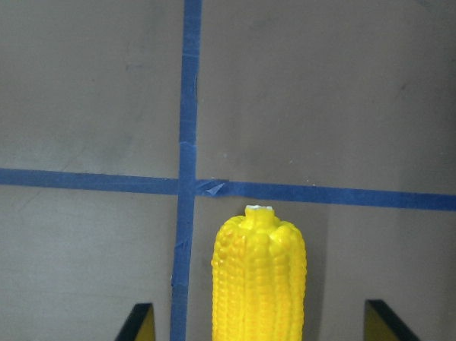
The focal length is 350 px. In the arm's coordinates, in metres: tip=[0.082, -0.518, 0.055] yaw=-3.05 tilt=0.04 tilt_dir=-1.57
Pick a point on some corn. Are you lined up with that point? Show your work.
Corn: at (258, 262)
Where the gripper would land: (255, 301)
Gap right in the image: about 0.002 m
Gap up in the image: about 0.019 m
Image right, in the arm's axes = (cos(yaw), sin(yaw)) = (cos(-3.05), sin(-3.05)) = (-0.996, -0.091)
Image up, in the arm's axes = (-sin(yaw), cos(yaw)) = (0.091, -0.996)
Move = gap right * image right + gap up * image up = 0.002 * (-0.996, -0.091) + 0.019 * (0.091, -0.996) = (0.000, -0.019) m
New position = tip + move = (0.082, -0.518) + (0.000, -0.019) = (0.082, -0.537) m
Distance to move = sqrt(0.000^2 + (-0.019)^2) = 0.019 m
Lined up (within 0.02 m)? 0.019 < 0.02, so yes
